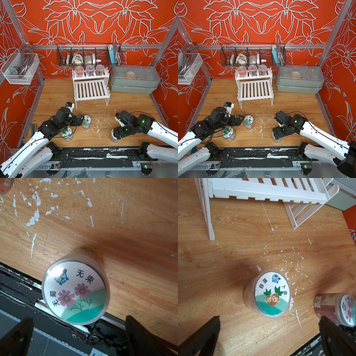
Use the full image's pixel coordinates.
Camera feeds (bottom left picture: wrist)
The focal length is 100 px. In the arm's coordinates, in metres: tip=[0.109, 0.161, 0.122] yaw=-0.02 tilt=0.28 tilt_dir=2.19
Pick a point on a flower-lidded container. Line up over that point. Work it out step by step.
Flower-lidded container: pixel (75, 291)
Going straight down, the gripper lands at: (82, 304)
Gap right in the picture ≈ -0.007 m
Gap up in the picture ≈ 0.015 m
Picture right, in the arm's axes = (cos(yaw), sin(yaw)) = (cos(-0.02), sin(-0.02)) = (1.000, -0.020)
Picture up, in the arm's axes = (-sin(yaw), cos(yaw)) = (0.020, 1.000)
Move = gap right × picture right + gap up × picture up = -0.007 × (1.000, -0.020) + 0.015 × (0.020, 1.000) = (-0.007, 0.015) m
Target = tip + move = (0.109, 0.161) + (-0.007, 0.015) = (0.102, 0.176) m
Length of the move = √((-0.007)² + 0.015²) = 0.017 m
Lined up already (within 0.02 m)? 0.017 < 0.02, so yes
